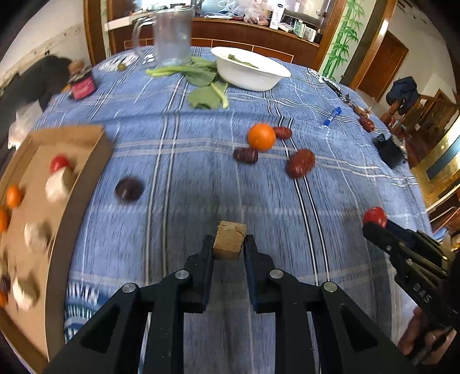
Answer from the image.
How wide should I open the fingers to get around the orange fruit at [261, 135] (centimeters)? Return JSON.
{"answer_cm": 3.2}

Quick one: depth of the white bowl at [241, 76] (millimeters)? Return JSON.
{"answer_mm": 241}

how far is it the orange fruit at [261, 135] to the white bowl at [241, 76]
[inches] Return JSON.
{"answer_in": 5.5}

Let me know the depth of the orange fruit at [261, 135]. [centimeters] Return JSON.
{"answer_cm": 18.7}

